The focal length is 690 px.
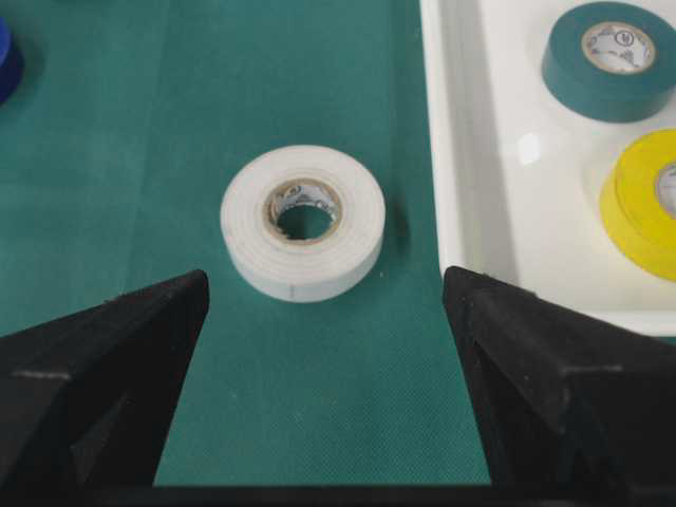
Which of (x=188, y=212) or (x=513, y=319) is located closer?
(x=513, y=319)

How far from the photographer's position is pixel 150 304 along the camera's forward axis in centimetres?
12.3

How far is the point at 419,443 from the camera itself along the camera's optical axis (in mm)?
280

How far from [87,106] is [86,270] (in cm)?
10.2

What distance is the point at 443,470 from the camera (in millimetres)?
274

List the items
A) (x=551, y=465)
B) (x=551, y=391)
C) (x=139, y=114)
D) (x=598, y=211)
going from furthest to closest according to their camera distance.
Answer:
(x=139, y=114)
(x=598, y=211)
(x=551, y=465)
(x=551, y=391)

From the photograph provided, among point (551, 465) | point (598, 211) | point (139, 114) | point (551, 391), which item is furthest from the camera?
point (139, 114)

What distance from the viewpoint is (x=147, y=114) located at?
1.197 feet

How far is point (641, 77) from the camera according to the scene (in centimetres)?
34.8

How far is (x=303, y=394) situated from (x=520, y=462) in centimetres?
18.0

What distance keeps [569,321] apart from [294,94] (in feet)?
0.937

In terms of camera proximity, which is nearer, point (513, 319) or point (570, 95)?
point (513, 319)

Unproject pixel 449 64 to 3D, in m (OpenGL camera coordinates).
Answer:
(0.057, 0.099, -0.339)

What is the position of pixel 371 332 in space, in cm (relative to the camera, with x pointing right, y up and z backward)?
(1.7, -3.0, -30.4)

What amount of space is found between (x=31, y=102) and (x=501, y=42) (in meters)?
0.261

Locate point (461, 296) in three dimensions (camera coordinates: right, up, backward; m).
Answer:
(0.025, -0.006, -0.137)

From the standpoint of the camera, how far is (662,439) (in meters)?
0.078

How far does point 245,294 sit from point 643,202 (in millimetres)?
186

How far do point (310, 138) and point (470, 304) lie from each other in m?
0.240

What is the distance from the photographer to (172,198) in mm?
339

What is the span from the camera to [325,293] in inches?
11.98

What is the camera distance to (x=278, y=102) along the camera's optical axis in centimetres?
36.8

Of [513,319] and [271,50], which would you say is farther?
[271,50]
